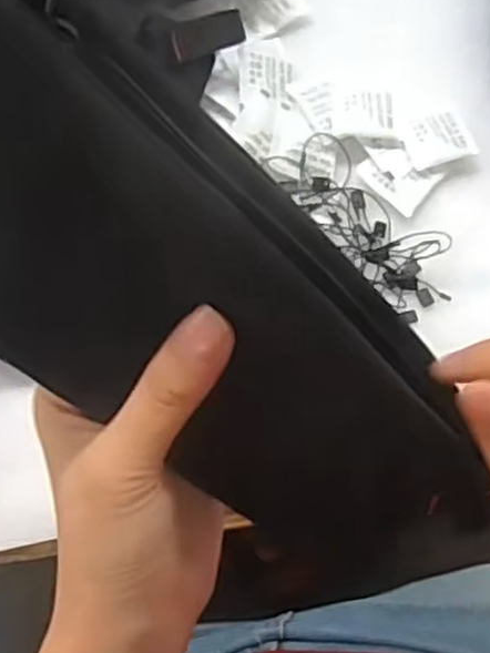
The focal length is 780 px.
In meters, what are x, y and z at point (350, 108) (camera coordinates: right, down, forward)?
(0.061, -0.120, 0.454)

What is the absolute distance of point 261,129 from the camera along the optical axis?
446 mm

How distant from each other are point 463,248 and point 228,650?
26.7 cm

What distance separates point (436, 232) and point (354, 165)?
0.202ft

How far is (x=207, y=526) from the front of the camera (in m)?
0.278

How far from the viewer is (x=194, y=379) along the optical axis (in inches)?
8.93

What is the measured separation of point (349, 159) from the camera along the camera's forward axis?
0.457 metres

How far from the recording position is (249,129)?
44.4 centimetres

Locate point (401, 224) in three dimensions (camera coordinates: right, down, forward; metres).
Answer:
(0.090, -0.056, 0.445)

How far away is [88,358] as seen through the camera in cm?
23.9

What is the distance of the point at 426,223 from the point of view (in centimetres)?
44.5

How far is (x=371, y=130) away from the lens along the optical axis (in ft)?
1.481

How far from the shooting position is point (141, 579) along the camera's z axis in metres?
0.245

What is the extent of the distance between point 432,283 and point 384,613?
19.8 cm

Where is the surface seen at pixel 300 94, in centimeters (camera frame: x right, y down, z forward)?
(3.4, -12.6, 45.7)
